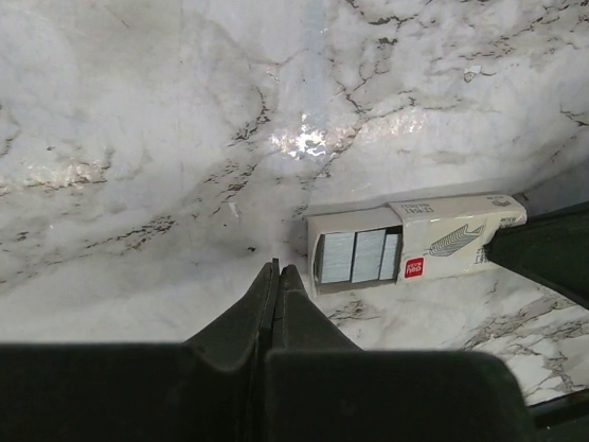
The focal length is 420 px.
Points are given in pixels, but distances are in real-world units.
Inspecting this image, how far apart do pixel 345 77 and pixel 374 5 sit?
0.079 ft

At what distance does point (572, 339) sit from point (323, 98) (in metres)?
0.224

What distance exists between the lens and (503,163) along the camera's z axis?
177mm

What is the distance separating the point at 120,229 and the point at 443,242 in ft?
0.404

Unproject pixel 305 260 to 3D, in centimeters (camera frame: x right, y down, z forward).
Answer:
(0.5, 1.6, 17.3)

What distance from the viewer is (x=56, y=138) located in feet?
0.421

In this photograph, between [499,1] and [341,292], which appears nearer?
[499,1]

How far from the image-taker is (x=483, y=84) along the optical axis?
15.8 cm

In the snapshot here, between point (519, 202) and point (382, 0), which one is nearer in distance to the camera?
point (382, 0)

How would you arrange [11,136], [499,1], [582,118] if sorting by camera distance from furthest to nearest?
1. [582,118]
2. [499,1]
3. [11,136]

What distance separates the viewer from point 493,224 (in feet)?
0.553

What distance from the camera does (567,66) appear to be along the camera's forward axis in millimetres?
164

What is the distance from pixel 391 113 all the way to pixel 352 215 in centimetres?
4.1

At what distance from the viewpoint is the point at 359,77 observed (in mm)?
144

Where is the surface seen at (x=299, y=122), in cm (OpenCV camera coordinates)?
(0.2, -3.5, 14.6)

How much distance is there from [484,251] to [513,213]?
0.064 ft

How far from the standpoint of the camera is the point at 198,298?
0.168 m

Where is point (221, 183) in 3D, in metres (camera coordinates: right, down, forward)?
(-0.026, -0.013, 0.149)

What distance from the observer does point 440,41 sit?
5.74 inches

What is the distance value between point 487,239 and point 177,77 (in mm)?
135

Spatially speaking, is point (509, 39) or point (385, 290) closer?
point (509, 39)

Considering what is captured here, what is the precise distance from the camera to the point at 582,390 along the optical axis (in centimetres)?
28.2

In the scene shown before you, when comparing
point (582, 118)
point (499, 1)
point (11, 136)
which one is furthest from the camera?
point (582, 118)
